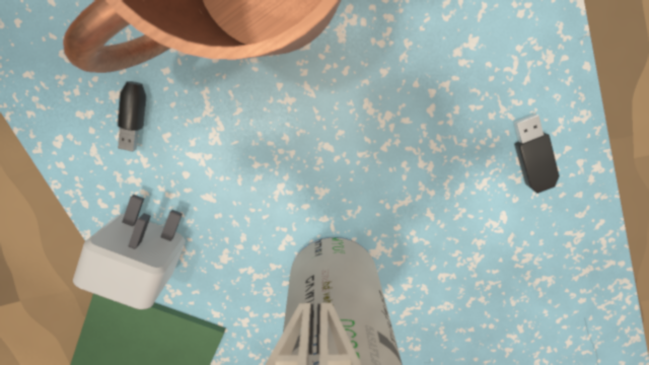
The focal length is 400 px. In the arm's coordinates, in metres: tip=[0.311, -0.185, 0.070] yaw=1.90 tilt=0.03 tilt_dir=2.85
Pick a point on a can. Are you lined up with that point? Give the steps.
Can: pixel (350, 294)
Going straight down, the gripper lands at: (316, 195)
Offset right in the picture ≈ 0.016 m
Offset up in the picture ≈ -0.025 m
Picture right, in the arm's axes = (cos(yaw), sin(yaw)) = (cos(1.90), sin(1.90)) = (-0.323, 0.946)
Picture up, in the arm's axes = (-sin(yaw), cos(yaw)) = (-0.946, -0.323)
Move = offset right * picture right + offset up * picture up = 0.016 * (-0.323, 0.946) + (-0.025) * (-0.946, -0.323) = (0.018, 0.023) m
New position = tip + move = (0.311, -0.185) + (0.018, 0.023) = (0.329, -0.162) m
Distance to move = sqrt(0.018^2 + 0.023^2) = 0.029 m
Lined up (within 0.02 m)? 0.029 >= 0.02, so no
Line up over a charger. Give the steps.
Charger: pixel (132, 258)
Going straight down, the gripper lands at: (316, 195)
Offset right in the picture ≈ -0.092 m
Offset up in the picture ≈ -0.015 m
Picture right, in the arm's axes = (cos(yaw), sin(yaw)) = (cos(1.90), sin(1.90)) = (-0.323, 0.946)
Picture up, in the arm's axes = (-sin(yaw), cos(yaw)) = (-0.946, -0.323)
Move = offset right * picture right + offset up * picture up = -0.092 * (-0.323, 0.946) + (-0.015) * (-0.946, -0.323) = (0.044, -0.082) m
New position = tip + move = (0.311, -0.185) + (0.044, -0.082) = (0.355, -0.267) m
Distance to move = sqrt(0.044^2 + (-0.082)^2) = 0.093 m
Lined up already (within 0.02 m)? 0.093 >= 0.02, so no
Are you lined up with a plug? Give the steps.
Plug: pixel (131, 115)
Going straight down, the gripper lands at: (316, 195)
Offset right in the picture ≈ -0.093 m
Offset up in the picture ≈ 0.051 m
Picture right, in the arm's axes = (cos(yaw), sin(yaw)) = (cos(1.90), sin(1.90)) = (-0.323, 0.946)
Picture up, in the arm's axes = (-sin(yaw), cos(yaw)) = (-0.946, -0.323)
Move = offset right * picture right + offset up * picture up = -0.093 * (-0.323, 0.946) + 0.051 * (-0.946, -0.323) = (-0.018, -0.104) m
New position = tip + move = (0.311, -0.185) + (-0.018, -0.104) = (0.293, -0.289) m
Distance to move = sqrt((-0.018)^2 + (-0.104)^2) = 0.106 m
Lined up (within 0.02 m)? 0.106 >= 0.02, so no
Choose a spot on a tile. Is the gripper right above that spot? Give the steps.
Tile: pixel (144, 336)
Going straight down, the gripper lands at: (316, 195)
Offset right in the picture ≈ -0.111 m
Offset up in the picture ≈ -0.090 m
Picture right, in the arm's axes = (cos(yaw), sin(yaw)) = (cos(1.90), sin(1.90)) = (-0.323, 0.946)
Picture up, in the arm's axes = (-sin(yaw), cos(yaw)) = (-0.946, -0.323)
Move = offset right * picture right + offset up * picture up = -0.111 * (-0.323, 0.946) + (-0.090) * (-0.946, -0.323) = (0.121, -0.076) m
New position = tip + move = (0.311, -0.185) + (0.121, -0.076) = (0.432, -0.261) m
Distance to move = sqrt(0.121^2 + (-0.076)^2) = 0.143 m
Lined up (within 0.02 m)? 0.143 >= 0.02, so no
